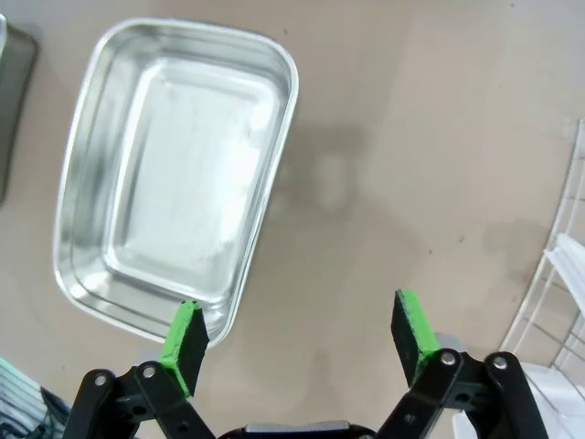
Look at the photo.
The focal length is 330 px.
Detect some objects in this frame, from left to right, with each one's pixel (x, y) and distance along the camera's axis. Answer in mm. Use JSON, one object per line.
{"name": "silver metal tray", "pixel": [179, 129], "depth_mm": 215}
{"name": "white wire rack", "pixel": [547, 334], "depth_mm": 241}
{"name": "white plastic object", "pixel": [568, 258], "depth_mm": 150}

